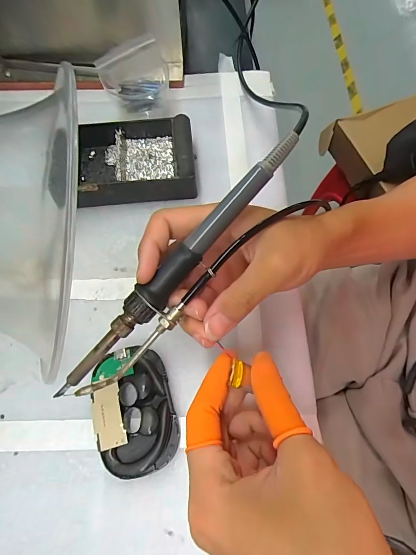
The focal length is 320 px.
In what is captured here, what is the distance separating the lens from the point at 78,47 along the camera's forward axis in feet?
1.17

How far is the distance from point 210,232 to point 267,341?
0.11 meters

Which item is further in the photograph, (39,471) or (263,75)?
(263,75)

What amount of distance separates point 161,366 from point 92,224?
0.15 m

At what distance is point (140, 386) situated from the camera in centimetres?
22.7

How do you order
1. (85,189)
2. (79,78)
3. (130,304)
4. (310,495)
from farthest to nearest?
1. (79,78)
2. (85,189)
3. (130,304)
4. (310,495)

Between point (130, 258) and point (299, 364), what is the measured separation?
16.6 cm

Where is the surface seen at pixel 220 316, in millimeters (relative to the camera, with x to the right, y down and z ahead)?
(7, 23, 194)

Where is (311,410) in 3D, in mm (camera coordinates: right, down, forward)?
(75, 96, 235)

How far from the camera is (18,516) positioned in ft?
0.70

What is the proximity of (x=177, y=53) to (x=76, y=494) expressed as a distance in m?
0.42

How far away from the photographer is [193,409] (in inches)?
6.81

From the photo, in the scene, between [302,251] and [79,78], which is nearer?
[302,251]

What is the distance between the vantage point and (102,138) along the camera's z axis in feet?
1.05

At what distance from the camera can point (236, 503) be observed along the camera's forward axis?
0.456 feet

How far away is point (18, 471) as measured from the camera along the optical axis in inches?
8.75

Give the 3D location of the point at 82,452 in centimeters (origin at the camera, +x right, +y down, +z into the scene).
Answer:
(-8.8, 12.2, 22.7)

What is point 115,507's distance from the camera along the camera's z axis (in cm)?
21.3

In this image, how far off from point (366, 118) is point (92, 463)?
0.75 meters

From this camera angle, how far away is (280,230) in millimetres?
207

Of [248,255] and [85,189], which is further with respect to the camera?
[85,189]

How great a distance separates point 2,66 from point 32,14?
0.07 metres

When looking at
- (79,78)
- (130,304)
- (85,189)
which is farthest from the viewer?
(79,78)
